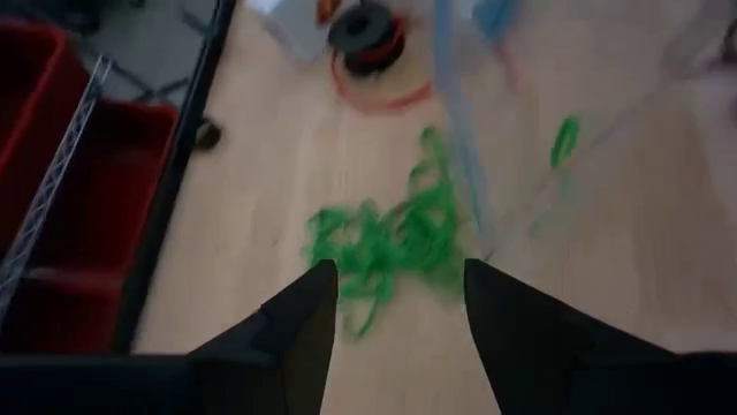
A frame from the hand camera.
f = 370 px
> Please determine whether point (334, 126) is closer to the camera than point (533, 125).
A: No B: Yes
A
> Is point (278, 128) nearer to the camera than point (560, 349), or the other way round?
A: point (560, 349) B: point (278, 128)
A
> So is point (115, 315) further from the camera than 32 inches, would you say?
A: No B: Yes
A
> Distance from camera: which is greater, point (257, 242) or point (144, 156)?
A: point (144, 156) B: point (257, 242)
A
